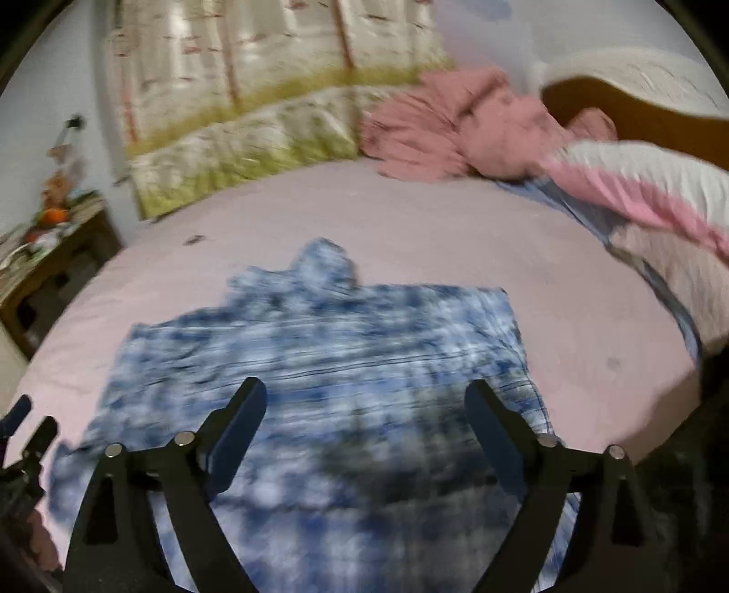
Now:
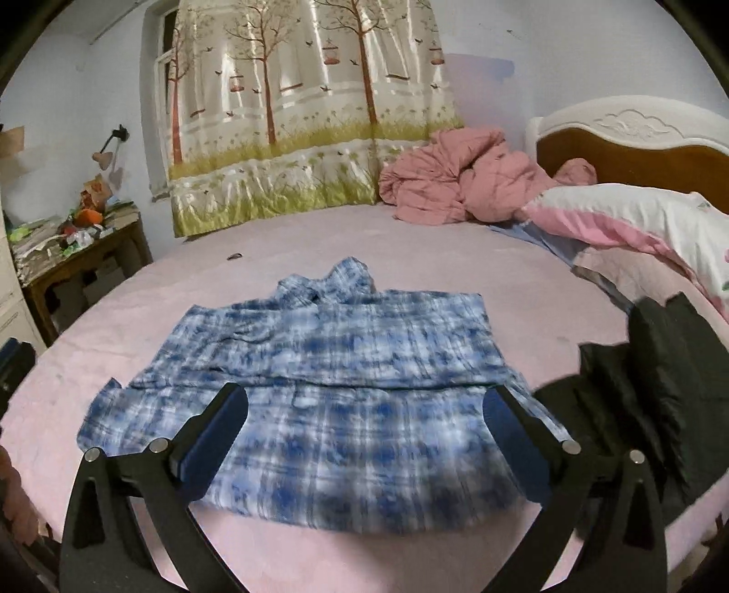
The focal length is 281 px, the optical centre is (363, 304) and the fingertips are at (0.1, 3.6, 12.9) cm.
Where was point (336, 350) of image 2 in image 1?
[302, 404]
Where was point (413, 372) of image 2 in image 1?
[416, 457]
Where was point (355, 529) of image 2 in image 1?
out of view
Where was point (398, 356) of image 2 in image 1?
[393, 421]
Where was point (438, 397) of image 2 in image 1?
[453, 504]
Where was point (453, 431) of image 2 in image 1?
[473, 559]
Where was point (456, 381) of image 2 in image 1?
[482, 475]
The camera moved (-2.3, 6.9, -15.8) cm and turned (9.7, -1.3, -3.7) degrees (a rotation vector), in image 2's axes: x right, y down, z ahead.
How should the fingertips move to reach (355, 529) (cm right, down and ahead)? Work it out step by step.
Same point in image 1: out of view, so can't triangulate
Depth by eye ≈ 17.8 cm
Right of the camera ≈ -0.7 cm
Down from the camera ≈ 18.7 cm
From the fingertips = (right, down, depth) − fingertips = (-0.7, 18.7, 17.8) − (0.1, 3.6, 12.9) = (-0.8, 15.1, 4.9) cm
Between the fingers? no
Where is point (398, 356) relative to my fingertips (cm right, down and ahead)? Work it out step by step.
Same point in image 1: (393, 421)
Lens distortion: small
Corrected for the turn = (393, 421) rotated by (-9.7, 1.3, 3.7) degrees = (393, 484)
Parallax in y = 484 − 356 = 128 px
Pixels from centre = 484 − 304 = 180 px
Depth = (focal length × move down − pixels from centre × move ahead) ÷ parallax = (281 × 6.9 − 180 × (-15.8)) ÷ 128 = (1938.9 − (-2844)) ÷ 128 = 4782.9 ÷ 128 = 37.4 cm
Right of the camera ≈ 4.7 cm
Down from the camera ≈ 7.1 cm
From the fingertips = (right, down, depth) − fingertips = (4.7, 7.1, 37.4) − (0.1, 3.6, 12.9) = (4.6, 3.5, 24.5) cm
Between the fingers? no
